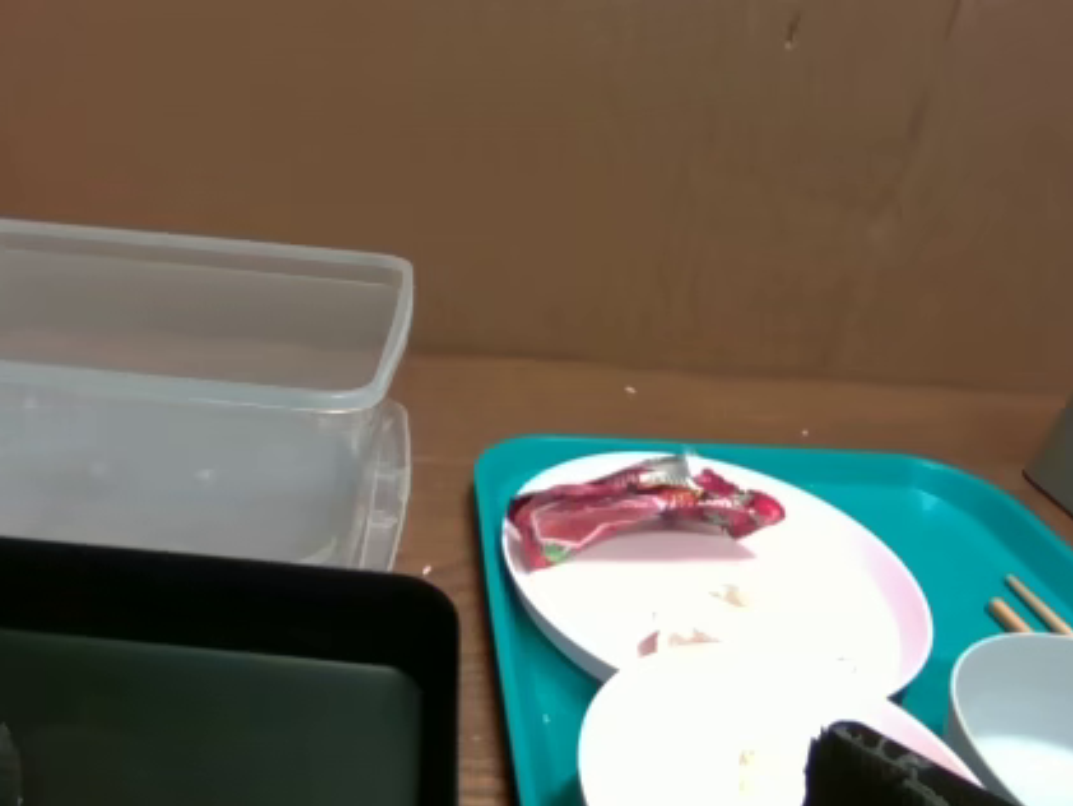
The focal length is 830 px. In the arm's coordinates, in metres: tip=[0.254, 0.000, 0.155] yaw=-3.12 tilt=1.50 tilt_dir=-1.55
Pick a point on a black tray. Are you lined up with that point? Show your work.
Black tray: pixel (223, 692)
Spot straight below the gripper: below the picture
Gap right in the picture ≈ -0.060 m
Gap up in the picture ≈ 0.162 m
Picture right, in the arm's axes = (cos(yaw), sin(yaw)) = (cos(-3.12), sin(-3.12)) = (-1.000, -0.022)
Picture up, in the arm's axes = (-sin(yaw), cos(yaw)) = (0.022, -1.000)
Move = gap right × picture right + gap up × picture up = -0.060 × (-1.000, -0.022) + 0.162 × (0.022, -1.000) = (0.064, -0.161) m
Goal = tip + move = (0.254, 0.000) + (0.064, -0.161) = (0.318, -0.161) m
Length of the move = √(0.064² + (-0.161)²) = 0.173 m
Lined up (within 0.02 m)? 0.173 ≥ 0.02, so no
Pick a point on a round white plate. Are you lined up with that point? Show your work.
Round white plate: pixel (829, 590)
Spot straight below the gripper: below the picture
Gap right in the picture ≈ 0.206 m
Gap up in the picture ≈ 0.239 m
Picture right, in the arm's axes = (cos(yaw), sin(yaw)) = (cos(-3.12), sin(-3.12)) = (-1.000, -0.022)
Picture up, in the arm's axes = (-sin(yaw), cos(yaw)) = (0.022, -1.000)
Move = gap right × picture right + gap up × picture up = 0.206 × (-1.000, -0.022) + 0.239 × (0.022, -1.000) = (-0.201, -0.244) m
Goal = tip + move = (0.254, 0.000) + (-0.201, -0.244) = (0.053, -0.244) m
Length of the move = √((-0.201)² + (-0.244)²) = 0.316 m
Lined up (within 0.02 m)? 0.316 ≥ 0.02, so no
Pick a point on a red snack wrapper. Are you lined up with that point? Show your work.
Red snack wrapper: pixel (561, 519)
Spot straight below the gripper: below the picture
Gap right in the picture ≈ 0.076 m
Gap up in the picture ≈ 0.246 m
Picture right, in the arm's axes = (cos(yaw), sin(yaw)) = (cos(-3.12), sin(-3.12)) = (-1.000, -0.022)
Picture up, in the arm's axes = (-sin(yaw), cos(yaw)) = (0.022, -1.000)
Move = gap right × picture right + gap up × picture up = 0.076 × (-1.000, -0.022) + 0.246 × (0.022, -1.000) = (-0.071, -0.248) m
Goal = tip + move = (0.254, 0.000) + (-0.071, -0.248) = (0.183, -0.248) m
Length of the move = √((-0.071)² + (-0.248)²) = 0.258 m
Lined up (within 0.02 m)? 0.258 ≥ 0.02, so no
